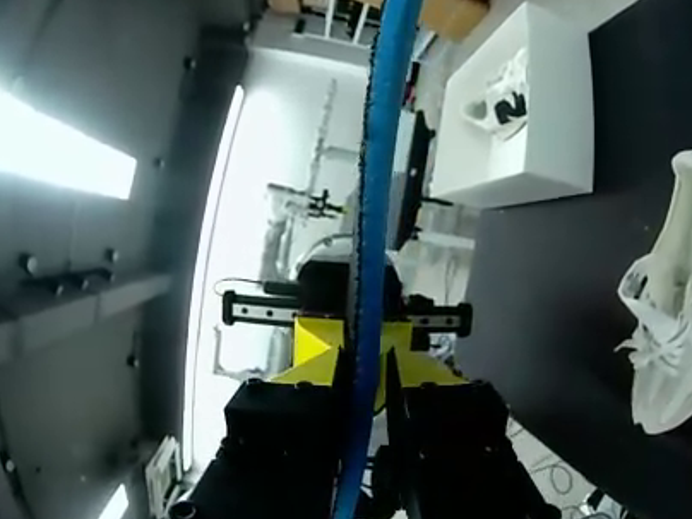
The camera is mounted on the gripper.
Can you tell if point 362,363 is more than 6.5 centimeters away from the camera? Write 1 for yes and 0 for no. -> 1
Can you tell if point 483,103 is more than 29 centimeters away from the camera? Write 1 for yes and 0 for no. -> 1
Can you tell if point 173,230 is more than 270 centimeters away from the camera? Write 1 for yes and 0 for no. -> 1
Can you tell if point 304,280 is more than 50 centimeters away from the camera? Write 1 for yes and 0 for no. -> 0
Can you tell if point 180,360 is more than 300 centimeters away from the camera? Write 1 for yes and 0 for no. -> 1
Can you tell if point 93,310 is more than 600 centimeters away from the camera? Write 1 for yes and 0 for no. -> 0
